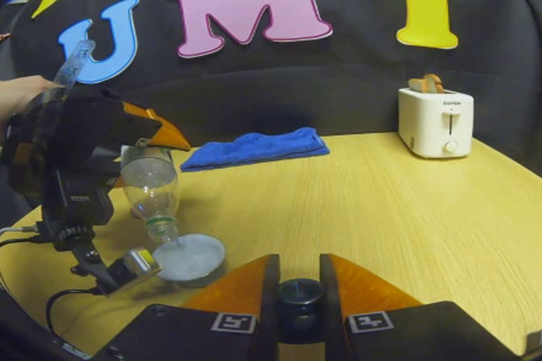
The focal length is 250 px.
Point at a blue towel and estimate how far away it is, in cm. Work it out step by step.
Pixel: (255, 147)
Edge pixels: (191, 156), (321, 139)
Size in the image = √((321 - 191)² + (156 - 139)²) = 131 px
True size ≈ 34.1 cm
Depth = focal length × true size / size in the image = 250 × 34.1 / 131 = 65.1 cm
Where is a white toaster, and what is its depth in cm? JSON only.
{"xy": [435, 114], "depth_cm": 44.9}
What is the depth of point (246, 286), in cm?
10.1
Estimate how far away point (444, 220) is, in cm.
30.7
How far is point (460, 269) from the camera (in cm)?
21.7
